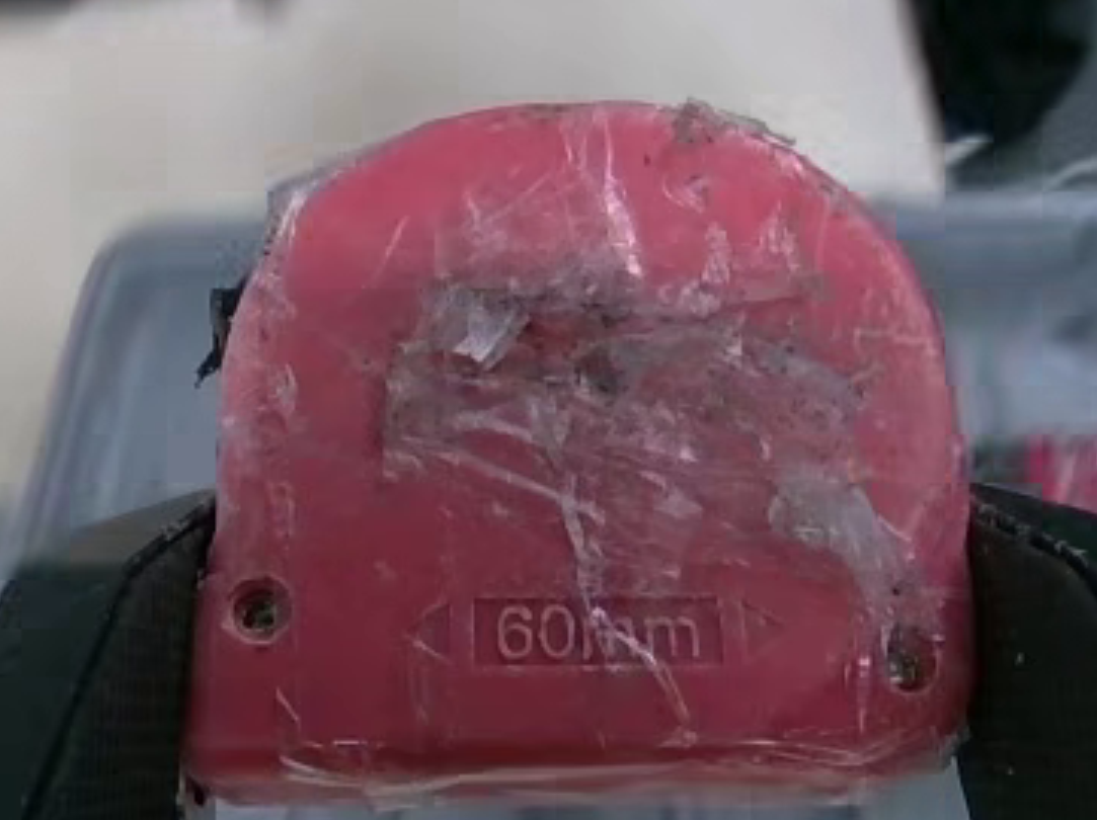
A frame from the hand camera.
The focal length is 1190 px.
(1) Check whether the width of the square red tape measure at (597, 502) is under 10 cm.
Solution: yes
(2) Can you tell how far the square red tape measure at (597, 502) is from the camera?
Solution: 88 mm from the camera.
